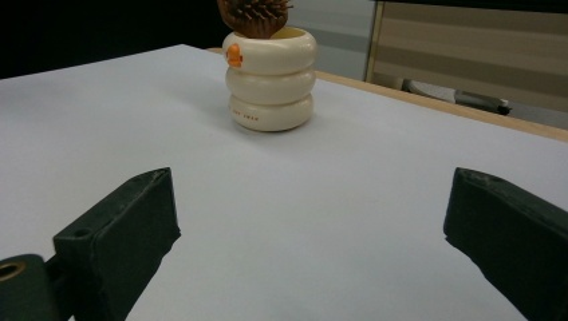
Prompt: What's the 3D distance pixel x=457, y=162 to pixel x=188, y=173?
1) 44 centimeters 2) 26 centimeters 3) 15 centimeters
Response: 2

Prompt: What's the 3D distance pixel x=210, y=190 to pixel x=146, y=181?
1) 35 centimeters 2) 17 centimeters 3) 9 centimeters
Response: 2

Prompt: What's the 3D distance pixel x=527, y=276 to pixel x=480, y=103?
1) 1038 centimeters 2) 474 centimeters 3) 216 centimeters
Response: 3

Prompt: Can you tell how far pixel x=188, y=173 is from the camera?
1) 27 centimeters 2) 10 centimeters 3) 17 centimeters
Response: 1

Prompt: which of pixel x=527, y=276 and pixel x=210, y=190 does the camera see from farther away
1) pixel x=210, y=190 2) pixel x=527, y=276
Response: 1

